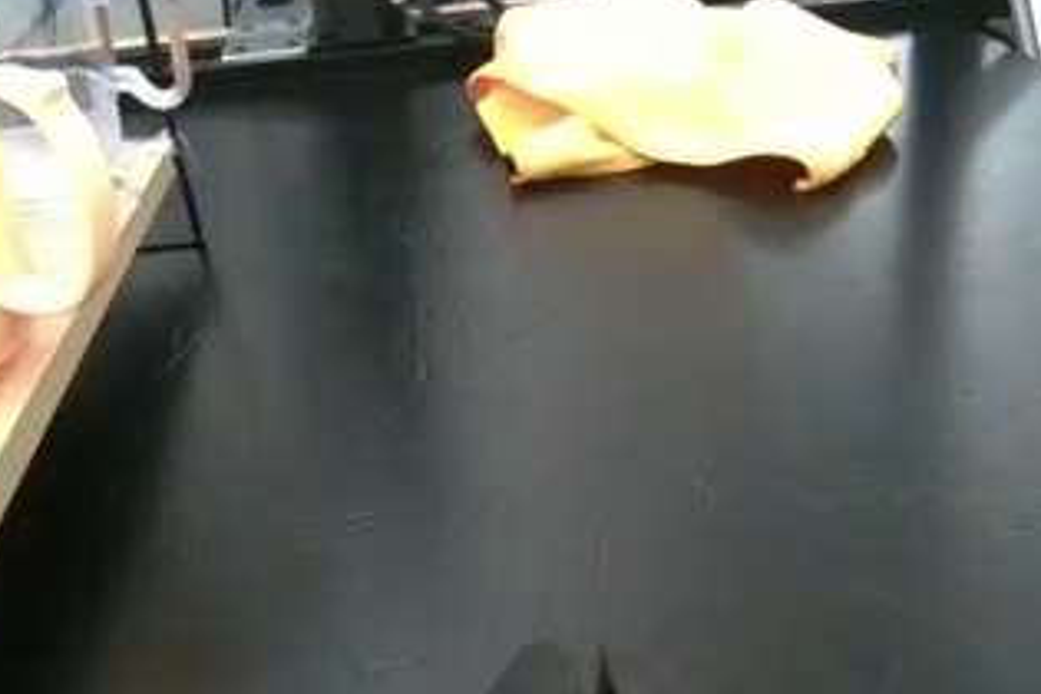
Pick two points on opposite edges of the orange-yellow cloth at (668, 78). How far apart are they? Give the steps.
True size ≈ 19.3 cm
Edges: (477, 72), (900, 87)
Size in the image = √((900 - 477)² + (87 - 72)²) = 423 px
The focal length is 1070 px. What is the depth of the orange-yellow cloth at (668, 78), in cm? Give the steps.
Depth = focal length × true size / size in the image = 1070 × 19.3 / 423 = 48.8 cm
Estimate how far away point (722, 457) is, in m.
0.297
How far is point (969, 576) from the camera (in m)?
0.249
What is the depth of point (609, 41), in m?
0.486
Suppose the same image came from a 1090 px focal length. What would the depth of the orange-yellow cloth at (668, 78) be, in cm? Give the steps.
Depth = focal length × true size / size in the image = 1090 × 19.3 / 423 = 49.7 cm
